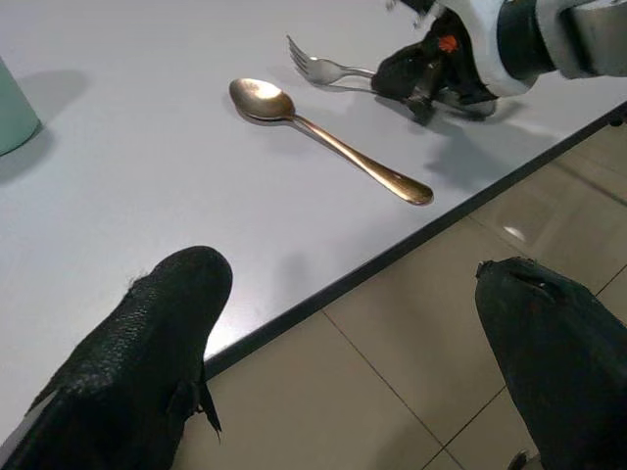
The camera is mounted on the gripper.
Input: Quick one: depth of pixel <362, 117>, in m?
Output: 0.285 metres, roughly.
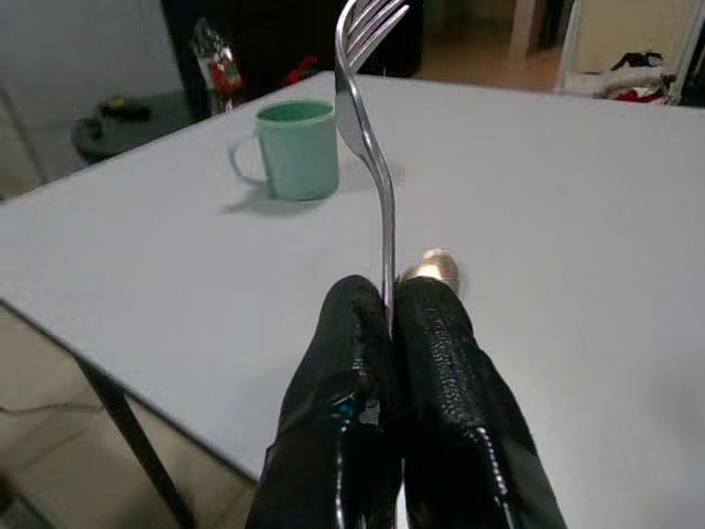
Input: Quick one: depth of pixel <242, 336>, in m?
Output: 0.284 metres, roughly.
